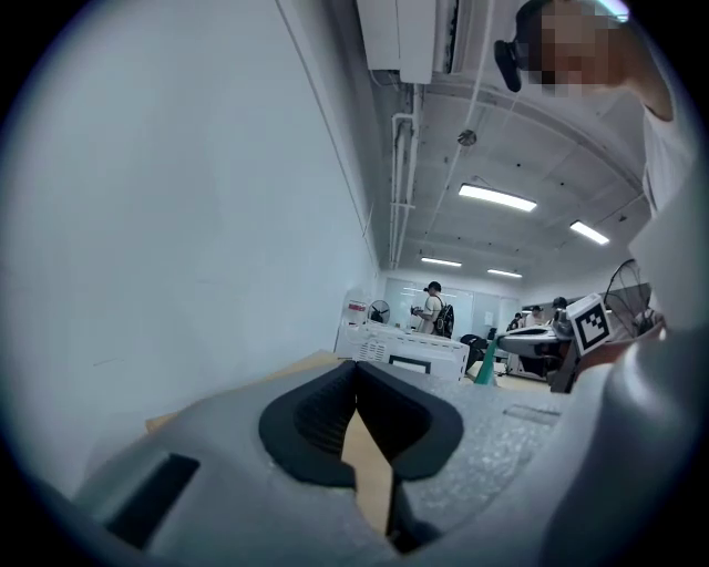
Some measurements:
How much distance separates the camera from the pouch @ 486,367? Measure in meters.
0.23 m

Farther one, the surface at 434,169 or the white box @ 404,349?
the surface at 434,169

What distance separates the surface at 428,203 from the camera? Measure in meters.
3.49 m

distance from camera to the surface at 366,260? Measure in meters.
2.98 m

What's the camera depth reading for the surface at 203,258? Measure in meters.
0.39 m

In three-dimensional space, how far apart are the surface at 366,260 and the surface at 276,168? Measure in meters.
2.46 m

